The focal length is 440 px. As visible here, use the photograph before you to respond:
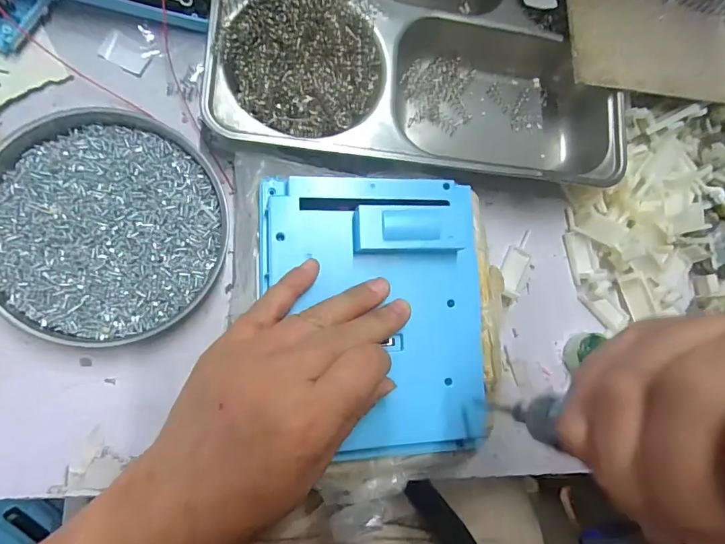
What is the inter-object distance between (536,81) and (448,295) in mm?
203

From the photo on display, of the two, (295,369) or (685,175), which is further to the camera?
(685,175)

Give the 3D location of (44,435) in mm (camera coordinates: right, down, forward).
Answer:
(-186, 95, 254)

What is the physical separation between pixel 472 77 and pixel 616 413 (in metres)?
0.275

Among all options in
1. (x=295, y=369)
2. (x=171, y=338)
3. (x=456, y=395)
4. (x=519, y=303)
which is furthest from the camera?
(x=519, y=303)

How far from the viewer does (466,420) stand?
0.816 feet

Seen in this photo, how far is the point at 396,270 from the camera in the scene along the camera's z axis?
251 mm

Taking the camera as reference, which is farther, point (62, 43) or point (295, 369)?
point (62, 43)

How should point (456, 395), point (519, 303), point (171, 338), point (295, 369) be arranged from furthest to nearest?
point (519, 303)
point (171, 338)
point (456, 395)
point (295, 369)

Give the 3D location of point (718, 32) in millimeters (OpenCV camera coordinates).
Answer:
(279, -187, 340)

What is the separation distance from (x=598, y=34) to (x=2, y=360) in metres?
0.439

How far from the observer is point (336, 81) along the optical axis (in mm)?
276

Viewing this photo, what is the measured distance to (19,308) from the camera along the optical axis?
0.245m

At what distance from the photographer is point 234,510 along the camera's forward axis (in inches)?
6.87

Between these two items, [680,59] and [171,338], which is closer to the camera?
[171,338]

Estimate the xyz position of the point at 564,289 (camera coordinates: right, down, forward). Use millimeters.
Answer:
(156, 14, 335)

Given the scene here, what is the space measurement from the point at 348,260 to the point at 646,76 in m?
0.260

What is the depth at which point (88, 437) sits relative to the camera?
0.259 m

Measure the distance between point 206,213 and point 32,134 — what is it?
10.6 centimetres

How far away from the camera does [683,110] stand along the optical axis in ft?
1.104

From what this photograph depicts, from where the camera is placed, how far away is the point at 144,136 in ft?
0.886

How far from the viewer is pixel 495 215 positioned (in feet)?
1.084

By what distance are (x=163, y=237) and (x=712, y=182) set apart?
41.3cm
